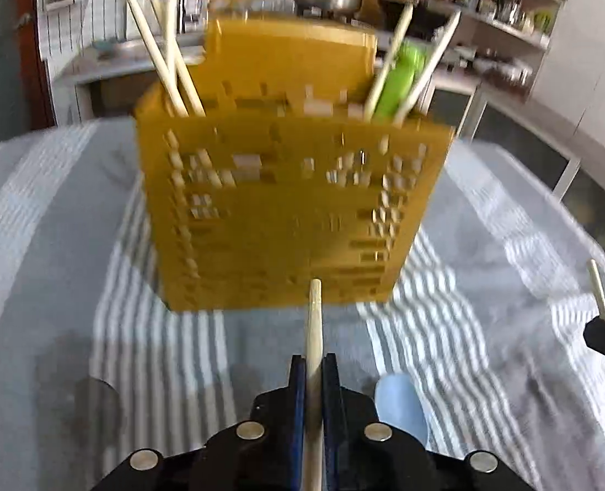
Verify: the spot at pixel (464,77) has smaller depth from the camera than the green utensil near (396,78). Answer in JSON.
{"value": false}

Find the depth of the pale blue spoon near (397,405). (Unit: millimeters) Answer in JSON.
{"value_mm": 169}

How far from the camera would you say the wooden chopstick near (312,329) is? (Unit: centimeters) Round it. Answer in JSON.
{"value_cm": 12}

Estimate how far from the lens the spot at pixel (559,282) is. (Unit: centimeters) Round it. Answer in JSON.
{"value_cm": 28}

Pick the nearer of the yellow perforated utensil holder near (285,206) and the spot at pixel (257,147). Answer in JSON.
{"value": "spot at pixel (257,147)"}

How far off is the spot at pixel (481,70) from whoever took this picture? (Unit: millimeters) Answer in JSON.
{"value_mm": 1431}

